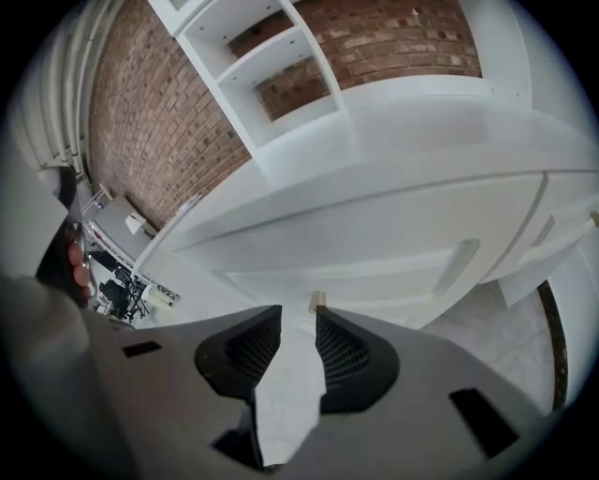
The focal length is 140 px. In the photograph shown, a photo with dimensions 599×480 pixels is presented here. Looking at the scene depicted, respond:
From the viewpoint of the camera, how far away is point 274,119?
51.2cm

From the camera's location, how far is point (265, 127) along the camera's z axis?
0.428m

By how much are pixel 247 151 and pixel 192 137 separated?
384 millimetres

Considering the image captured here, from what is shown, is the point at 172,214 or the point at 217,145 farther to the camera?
the point at 172,214

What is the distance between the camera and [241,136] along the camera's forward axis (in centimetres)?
34.1

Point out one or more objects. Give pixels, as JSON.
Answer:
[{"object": "desktop", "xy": [394, 158]}]

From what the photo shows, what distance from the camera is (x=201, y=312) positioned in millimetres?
1086

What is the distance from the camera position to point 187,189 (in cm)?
91.5

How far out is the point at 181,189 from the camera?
92.6 cm

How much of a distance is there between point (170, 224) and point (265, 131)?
0.683 metres

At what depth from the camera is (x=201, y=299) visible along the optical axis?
0.693 m

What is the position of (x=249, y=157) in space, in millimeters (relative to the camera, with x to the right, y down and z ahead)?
(-274, -437, 687)

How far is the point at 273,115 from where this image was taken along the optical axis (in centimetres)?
50.7

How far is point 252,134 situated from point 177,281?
31.03 inches

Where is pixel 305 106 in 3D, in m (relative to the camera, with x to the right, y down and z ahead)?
(0.022, -0.493, 0.415)

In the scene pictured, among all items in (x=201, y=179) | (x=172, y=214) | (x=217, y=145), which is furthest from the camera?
(x=172, y=214)

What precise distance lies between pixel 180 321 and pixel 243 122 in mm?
1903

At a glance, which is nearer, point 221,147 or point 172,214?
point 221,147
